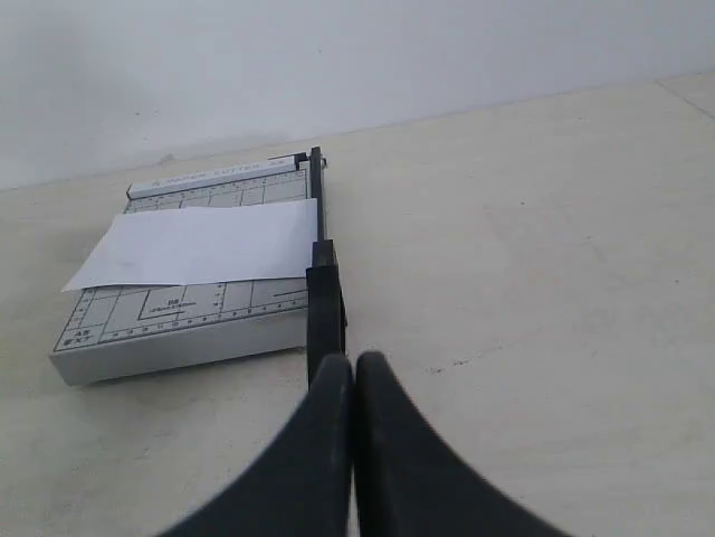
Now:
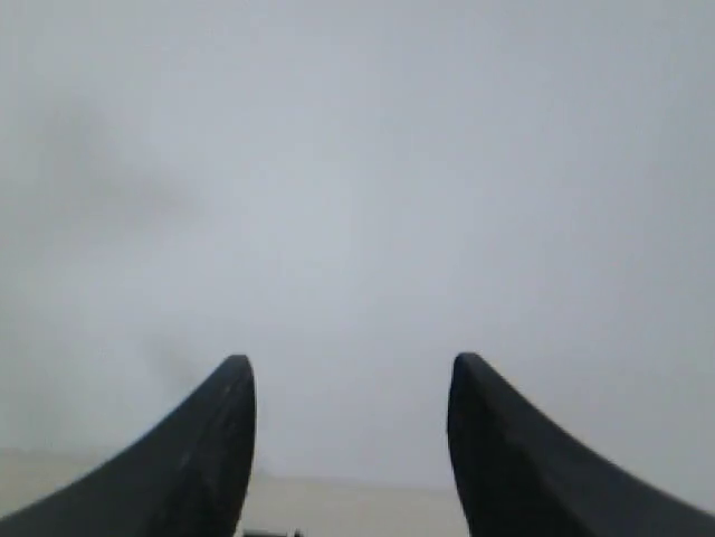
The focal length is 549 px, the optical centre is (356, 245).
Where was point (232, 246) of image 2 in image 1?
out of view
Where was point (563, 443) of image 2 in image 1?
on the gripper
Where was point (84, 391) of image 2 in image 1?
[94, 102]
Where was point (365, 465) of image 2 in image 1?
[369, 110]
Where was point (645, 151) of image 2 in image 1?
out of view
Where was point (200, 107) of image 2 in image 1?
out of view
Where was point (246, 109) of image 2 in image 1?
out of view
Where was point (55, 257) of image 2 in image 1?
out of view
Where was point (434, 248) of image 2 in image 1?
out of view
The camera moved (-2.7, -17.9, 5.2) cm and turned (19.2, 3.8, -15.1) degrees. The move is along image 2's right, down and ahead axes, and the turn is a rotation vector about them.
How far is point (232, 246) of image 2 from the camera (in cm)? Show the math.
Same point in image 1: out of view, so can't triangulate
Estimated depth ≈ 53.1 cm
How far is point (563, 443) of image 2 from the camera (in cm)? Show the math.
Same point in image 1: it moves with the camera, so can't triangulate
Estimated depth ≈ 8.2 cm
